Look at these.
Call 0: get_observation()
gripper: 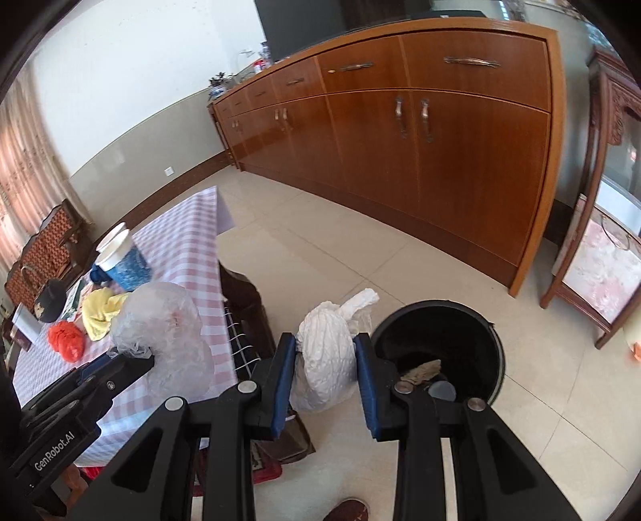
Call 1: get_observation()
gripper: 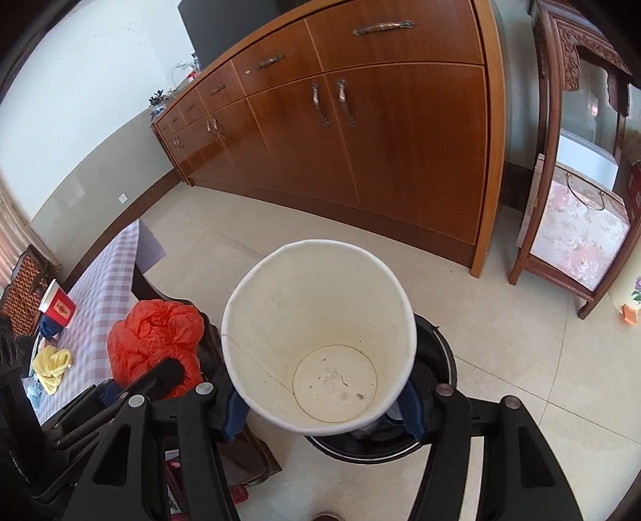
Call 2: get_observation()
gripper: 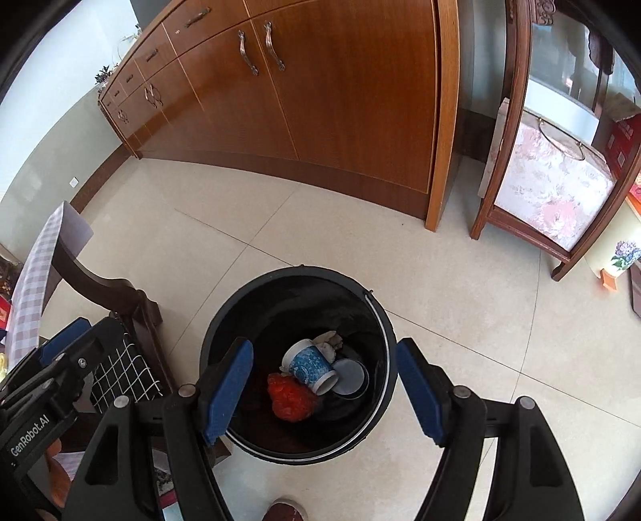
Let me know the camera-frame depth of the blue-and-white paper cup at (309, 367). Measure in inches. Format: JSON {"estimate_in": 15.3}
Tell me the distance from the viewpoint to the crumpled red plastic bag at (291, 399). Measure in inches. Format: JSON {"estimate_in": 14.4}
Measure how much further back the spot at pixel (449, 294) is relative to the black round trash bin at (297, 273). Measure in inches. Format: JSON {"estimate_in": 7.3}
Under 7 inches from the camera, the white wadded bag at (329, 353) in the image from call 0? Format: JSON {"estimate": true}
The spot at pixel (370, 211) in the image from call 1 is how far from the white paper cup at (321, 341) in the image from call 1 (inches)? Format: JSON {"estimate_in": 27.7}
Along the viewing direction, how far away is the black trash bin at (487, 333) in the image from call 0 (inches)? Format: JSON {"estimate_in": 13.6}
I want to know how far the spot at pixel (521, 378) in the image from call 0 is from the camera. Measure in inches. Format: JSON {"estimate_in": 17.4}
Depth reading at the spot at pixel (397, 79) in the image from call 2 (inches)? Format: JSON {"estimate_in": 12.3}
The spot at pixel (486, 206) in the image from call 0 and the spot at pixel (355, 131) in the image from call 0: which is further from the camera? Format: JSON {"estimate": "spot at pixel (355, 131) in the image from call 0"}
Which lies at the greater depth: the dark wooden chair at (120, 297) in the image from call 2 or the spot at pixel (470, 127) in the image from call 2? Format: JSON {"estimate": "spot at pixel (470, 127) in the image from call 2"}
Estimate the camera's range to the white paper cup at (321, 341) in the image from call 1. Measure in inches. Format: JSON {"estimate_in": 5.0}
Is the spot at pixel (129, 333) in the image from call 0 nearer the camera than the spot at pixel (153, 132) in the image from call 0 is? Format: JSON {"estimate": true}
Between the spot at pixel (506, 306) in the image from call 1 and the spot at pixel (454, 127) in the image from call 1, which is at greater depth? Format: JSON {"estimate": "spot at pixel (506, 306) in the image from call 1"}
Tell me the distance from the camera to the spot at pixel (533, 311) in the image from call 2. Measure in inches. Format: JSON {"estimate_in": 16.7}
